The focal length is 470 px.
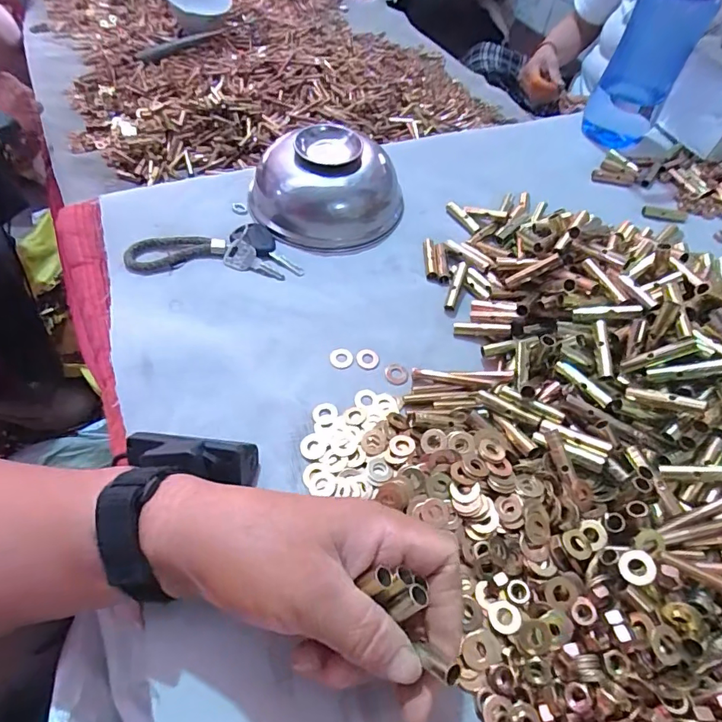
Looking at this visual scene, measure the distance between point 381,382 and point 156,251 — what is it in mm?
211

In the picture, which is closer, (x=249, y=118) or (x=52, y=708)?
(x=52, y=708)

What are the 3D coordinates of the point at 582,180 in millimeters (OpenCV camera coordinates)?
(249, -202, 526)

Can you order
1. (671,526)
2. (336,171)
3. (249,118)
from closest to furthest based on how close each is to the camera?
(671,526) → (336,171) → (249,118)

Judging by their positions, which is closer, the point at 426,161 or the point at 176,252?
the point at 176,252

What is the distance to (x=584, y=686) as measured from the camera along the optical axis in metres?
0.227

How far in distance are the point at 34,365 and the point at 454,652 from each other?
0.844 m

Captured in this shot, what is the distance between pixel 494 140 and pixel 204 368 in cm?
42.2

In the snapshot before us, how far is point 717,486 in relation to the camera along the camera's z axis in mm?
271

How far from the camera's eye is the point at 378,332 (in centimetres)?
36.7

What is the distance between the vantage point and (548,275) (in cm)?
36.6

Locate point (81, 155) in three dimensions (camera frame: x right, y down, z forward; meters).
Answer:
(-0.469, -0.346, 0.800)

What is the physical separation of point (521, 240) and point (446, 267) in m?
0.067

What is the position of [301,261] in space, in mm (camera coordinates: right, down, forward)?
(-51, -85, 407)

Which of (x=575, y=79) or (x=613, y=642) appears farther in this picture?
(x=575, y=79)

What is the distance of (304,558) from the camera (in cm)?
19.2

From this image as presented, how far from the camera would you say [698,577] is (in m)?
0.237

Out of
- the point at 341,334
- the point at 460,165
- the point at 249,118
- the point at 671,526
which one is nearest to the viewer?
the point at 671,526

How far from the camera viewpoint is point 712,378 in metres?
0.294

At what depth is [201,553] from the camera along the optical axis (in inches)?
7.61

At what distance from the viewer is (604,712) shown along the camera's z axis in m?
0.218

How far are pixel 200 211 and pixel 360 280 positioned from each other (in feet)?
0.508

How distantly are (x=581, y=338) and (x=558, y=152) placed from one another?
1.062 ft
